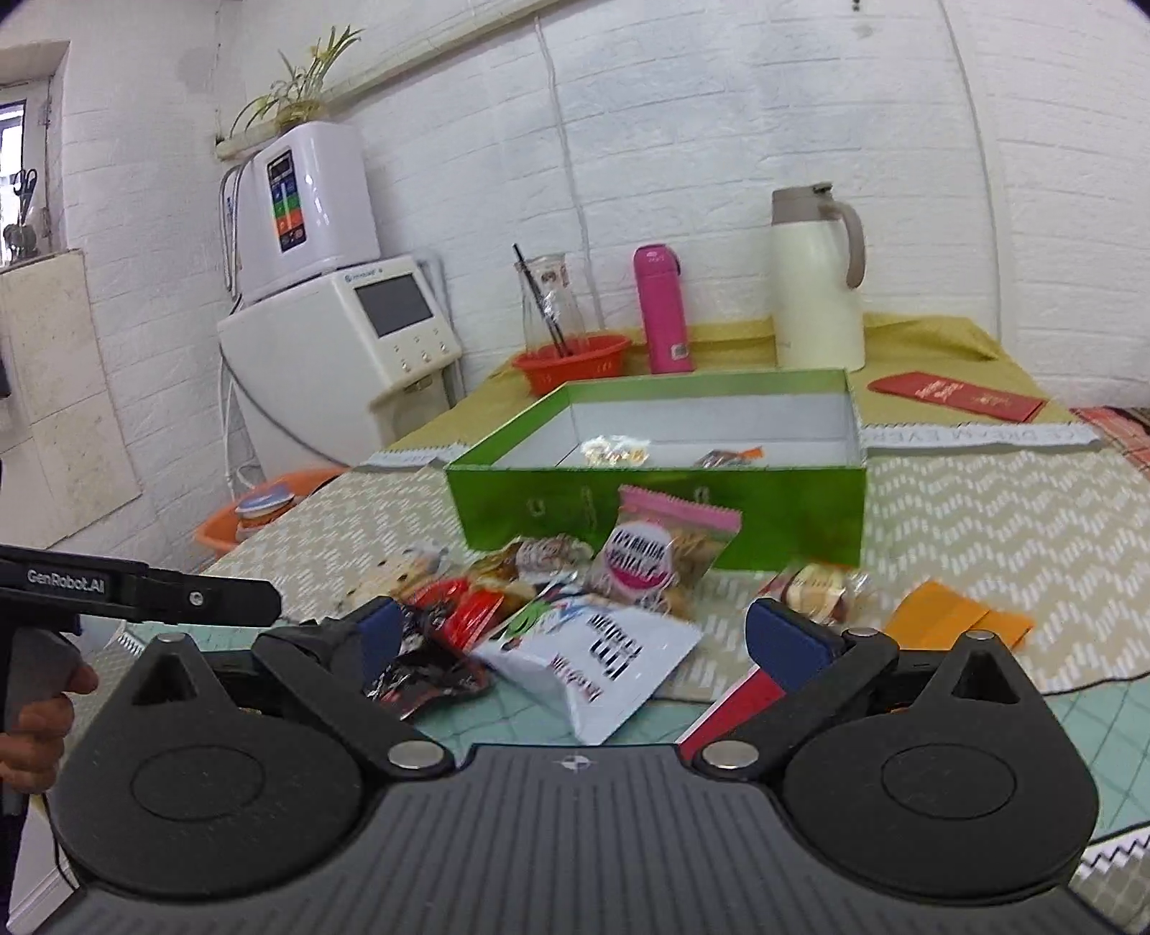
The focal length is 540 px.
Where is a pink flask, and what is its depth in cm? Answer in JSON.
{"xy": [656, 264], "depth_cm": 72.9}
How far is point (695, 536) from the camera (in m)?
0.271
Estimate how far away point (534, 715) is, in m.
0.238
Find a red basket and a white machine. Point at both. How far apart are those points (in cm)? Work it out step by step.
Red basket: pixel (545, 368), depth ≈ 75.3 cm
White machine: pixel (341, 358), depth ≈ 81.2 cm
Offset across the image ≈ 34.5 cm
Depth offset = 81.2 - 75.3 = 5.9 cm
Total distance = √(offset across the image² + depth offset²) = √(34.5² + 5.9²) = 35.0 cm
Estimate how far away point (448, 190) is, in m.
0.877
